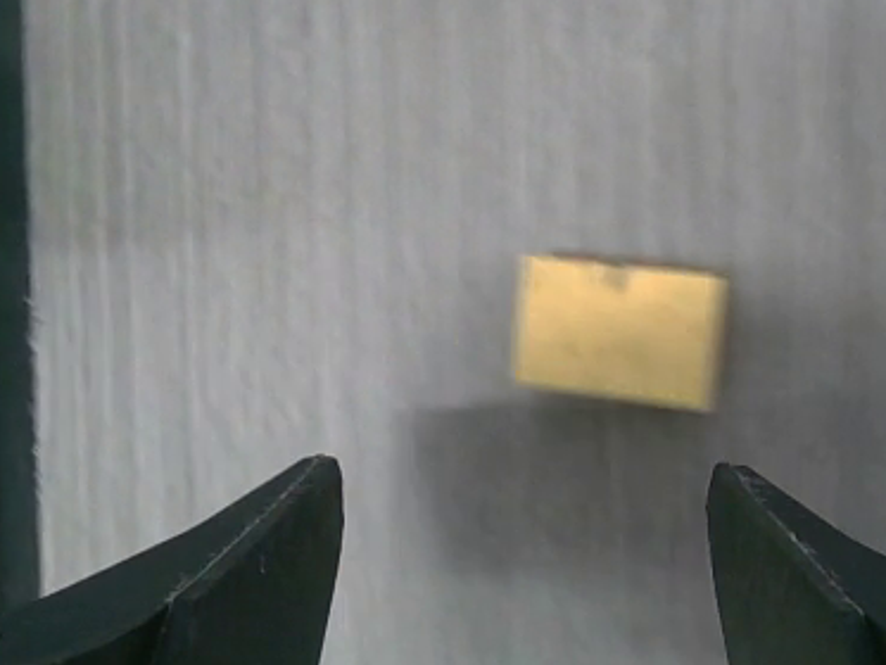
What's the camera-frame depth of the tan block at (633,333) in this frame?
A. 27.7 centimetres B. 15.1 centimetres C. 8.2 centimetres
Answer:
B
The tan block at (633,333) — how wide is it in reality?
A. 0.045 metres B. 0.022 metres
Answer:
B
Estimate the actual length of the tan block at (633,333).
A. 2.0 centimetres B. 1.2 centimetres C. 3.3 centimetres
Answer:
C
